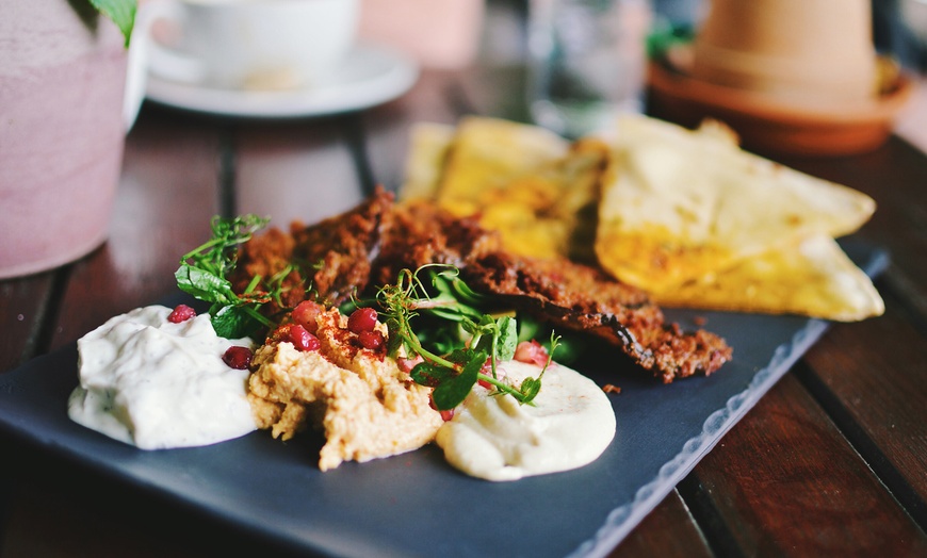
1. I'd like to know which is nearer the camera: the green leaf garnish at (460, 318) or point (453, 33). Answer in a sentence.
Depth-wise, of the green leaf garnish at (460, 318) and point (453, 33), the nearer is the green leaf garnish at (460, 318).
2. In the actual world, the white saucer at (331, 97) is how far from the creamy white dip at (160, 382)? Answer in a sentence.
The distance of the white saucer at (331, 97) from the creamy white dip at (160, 382) is about 0.315 m.
3. Which is the more distant of the hummus at (340, 397) and the toasted pita bread at (706, 206)? Answer in a sentence.
Given the hummus at (340, 397) and the toasted pita bread at (706, 206), the farther one from the lens is the toasted pita bread.
4. Is the creamy white dip at (160, 382) less than 0.15 m out from the lens? Return a boolean.
false
5. What's the z-distance of the white saucer from the camera? Answer in a sentence.
From where the picture was taken, the white saucer is about 0.667 m away.
6. How much distance lies between the green leaf garnish at (460, 318) and the hummus at (340, 397), point to point? Answer in a sentence.
Taking depth into account, the green leaf garnish at (460, 318) and the hummus at (340, 397) are 0.067 m apart.
7. From the camera's point of view, which is nearer: point (785, 38) or point (822, 439)? Answer in a sentence.
Between point (785, 38) and point (822, 439), the one closer to the camera is point (822, 439).
8. Point (242, 16) — depth? Answer in a sentence.
In camera coordinates, point (242, 16) has a depth of 0.631 m.
